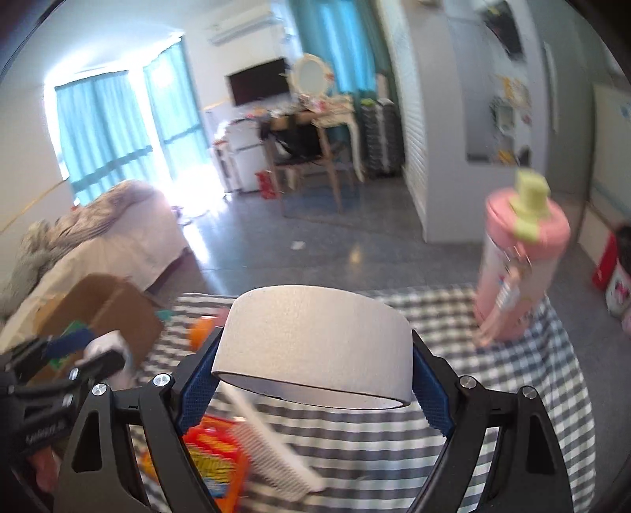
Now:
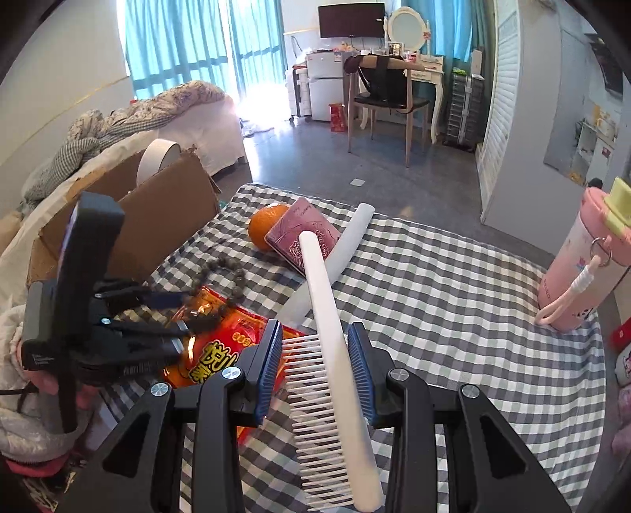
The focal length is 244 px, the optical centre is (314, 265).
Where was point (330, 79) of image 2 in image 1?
[251, 148]
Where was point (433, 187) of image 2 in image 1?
[371, 225]
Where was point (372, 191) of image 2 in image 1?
[313, 250]
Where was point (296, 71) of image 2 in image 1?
[218, 147]
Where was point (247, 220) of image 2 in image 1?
[189, 332]
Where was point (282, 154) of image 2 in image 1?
[223, 235]
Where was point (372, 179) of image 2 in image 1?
[311, 237]
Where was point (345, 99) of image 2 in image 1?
[269, 164]
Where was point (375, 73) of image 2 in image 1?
[288, 133]
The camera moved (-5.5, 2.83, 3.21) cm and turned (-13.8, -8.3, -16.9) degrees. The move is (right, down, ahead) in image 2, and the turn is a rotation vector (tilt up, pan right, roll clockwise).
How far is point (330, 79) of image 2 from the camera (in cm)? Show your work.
Same point in image 1: (251, 148)
Lens distortion: too large to triangulate
Depth ≈ 188.4 cm
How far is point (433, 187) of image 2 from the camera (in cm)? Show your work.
Same point in image 1: (371, 225)
Lens distortion: too large to triangulate
Depth ≈ 129.7 cm
